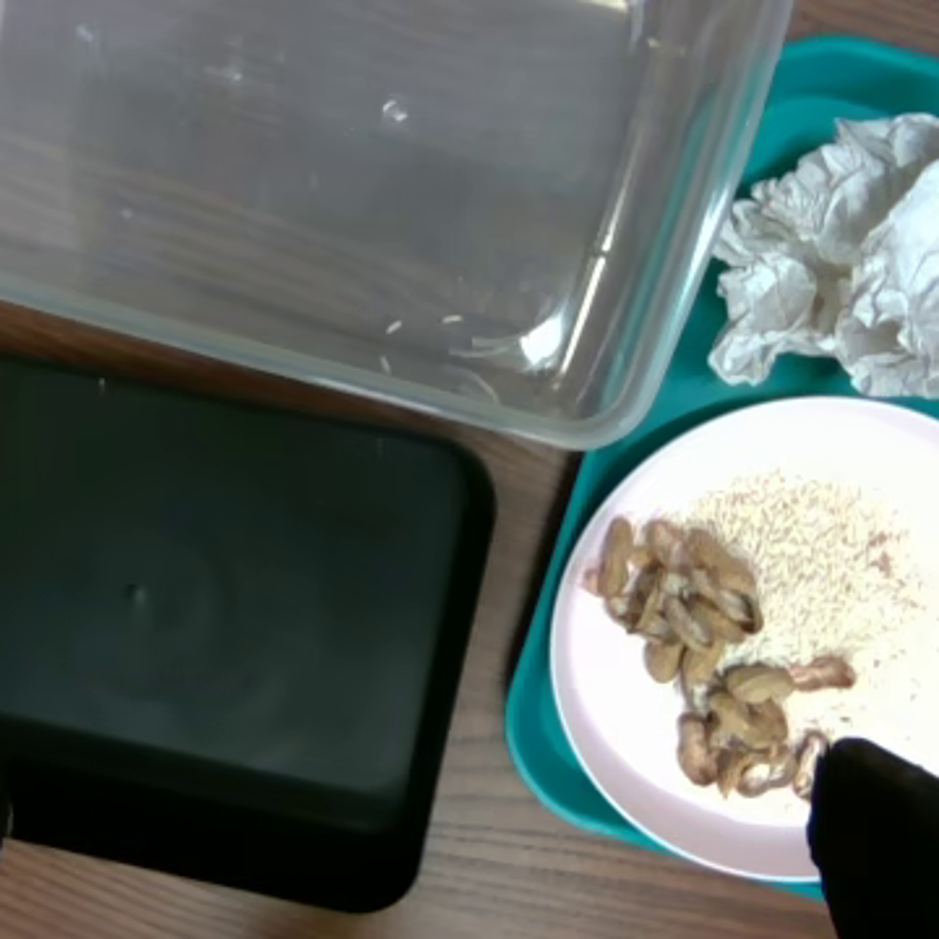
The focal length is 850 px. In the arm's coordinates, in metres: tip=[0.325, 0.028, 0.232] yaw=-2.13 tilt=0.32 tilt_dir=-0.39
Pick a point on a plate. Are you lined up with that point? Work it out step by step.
Plate: pixel (864, 444)
Going straight down, the gripper lands at: (444, 476)
Error right in the picture: about 0.151 m
Error up in the picture: about 0.017 m
Picture right, in the arm's axes = (cos(yaw), sin(yaw)) = (cos(-2.13), sin(-2.13)) = (-0.531, -0.848)
Picture up, in the arm's axes = (-sin(yaw), cos(yaw)) = (0.848, -0.531)
Move = error right * picture right + error up * picture up = 0.151 * (-0.531, -0.848) + 0.017 * (0.848, -0.531) = (-0.066, -0.137) m
Goal = tip + move = (0.325, 0.028) + (-0.066, -0.137) = (0.259, -0.109) m
Length of the move = sqrt((-0.066)^2 + (-0.137)^2) = 0.152 m
Lined up (within 0.02 m)? 0.152 >= 0.02, so no
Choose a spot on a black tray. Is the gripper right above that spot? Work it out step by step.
Black tray: pixel (116, 575)
Going straight down, the gripper lands at: (444, 476)
Error right in the picture: about -0.133 m
Error up in the picture: about -0.043 m
Picture right, in the arm's axes = (cos(yaw), sin(yaw)) = (cos(-2.13), sin(-2.13)) = (-0.531, -0.848)
Picture up, in the arm's axes = (-sin(yaw), cos(yaw)) = (0.848, -0.531)
Move = error right * picture right + error up * picture up = -0.133 * (-0.531, -0.848) + (-0.043) * (0.848, -0.531) = (0.034, 0.136) m
Goal = tip + move = (0.325, 0.028) + (0.034, 0.136) = (0.359, 0.164) m
Length of the move = sqrt(0.034^2 + 0.136^2) = 0.140 m
Lined up (within 0.02 m)? 0.140 >= 0.02, so no
